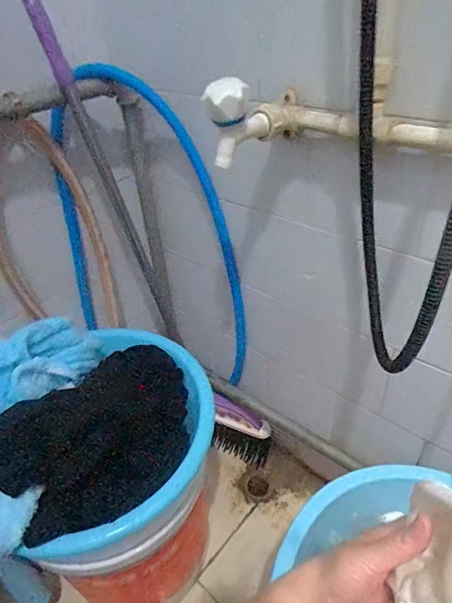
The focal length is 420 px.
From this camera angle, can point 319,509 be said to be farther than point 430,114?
Yes

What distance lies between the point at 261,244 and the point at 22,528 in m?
0.482

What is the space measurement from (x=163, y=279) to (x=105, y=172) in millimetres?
253

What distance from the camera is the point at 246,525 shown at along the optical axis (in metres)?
0.848

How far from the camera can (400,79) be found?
1.288ft

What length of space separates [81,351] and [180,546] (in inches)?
19.67

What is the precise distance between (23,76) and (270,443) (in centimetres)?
86.4

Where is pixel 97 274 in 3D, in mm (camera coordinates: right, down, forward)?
(-235, -49, 766)

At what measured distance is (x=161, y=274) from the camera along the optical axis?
0.854 m

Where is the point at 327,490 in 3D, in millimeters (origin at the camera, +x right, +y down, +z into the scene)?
(123, 229, 506)

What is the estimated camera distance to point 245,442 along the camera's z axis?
982mm

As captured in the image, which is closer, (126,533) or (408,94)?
(408,94)

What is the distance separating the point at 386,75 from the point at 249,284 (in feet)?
1.299

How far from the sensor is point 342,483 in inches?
20.28

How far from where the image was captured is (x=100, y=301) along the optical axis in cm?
79.5

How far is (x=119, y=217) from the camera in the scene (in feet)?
2.423

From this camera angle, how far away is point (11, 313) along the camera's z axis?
735 mm

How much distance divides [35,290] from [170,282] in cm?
26.0

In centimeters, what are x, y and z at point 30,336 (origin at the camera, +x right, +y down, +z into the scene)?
(-25.3, 4.5, 54.0)

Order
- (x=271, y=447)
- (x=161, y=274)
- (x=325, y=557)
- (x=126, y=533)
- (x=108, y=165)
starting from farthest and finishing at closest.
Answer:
(x=271, y=447), (x=161, y=274), (x=108, y=165), (x=126, y=533), (x=325, y=557)

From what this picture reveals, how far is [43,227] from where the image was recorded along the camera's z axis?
69.9 centimetres

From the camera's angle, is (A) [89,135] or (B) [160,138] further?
(B) [160,138]

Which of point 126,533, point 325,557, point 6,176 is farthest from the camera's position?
point 6,176
